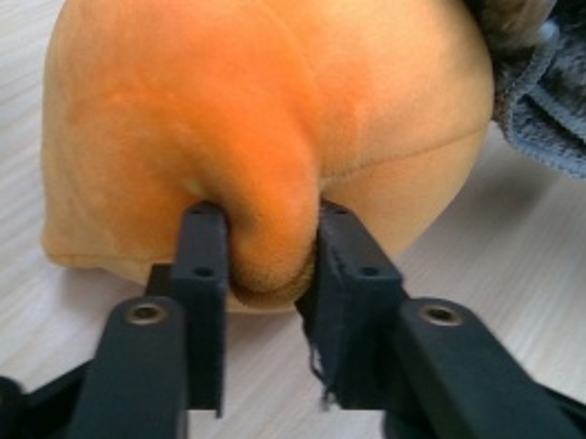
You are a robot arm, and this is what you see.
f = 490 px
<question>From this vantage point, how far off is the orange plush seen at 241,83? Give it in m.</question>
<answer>I'd estimate 0.088 m.</answer>
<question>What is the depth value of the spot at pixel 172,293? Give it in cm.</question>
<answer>7.4 cm.</answer>
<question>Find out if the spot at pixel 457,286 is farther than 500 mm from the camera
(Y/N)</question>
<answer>N.</answer>
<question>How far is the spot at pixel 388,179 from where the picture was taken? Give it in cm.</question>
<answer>Maybe 10.8 cm.</answer>
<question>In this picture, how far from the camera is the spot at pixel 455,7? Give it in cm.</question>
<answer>About 11.4 cm from the camera.</answer>
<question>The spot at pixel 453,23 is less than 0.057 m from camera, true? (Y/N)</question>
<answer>N.</answer>
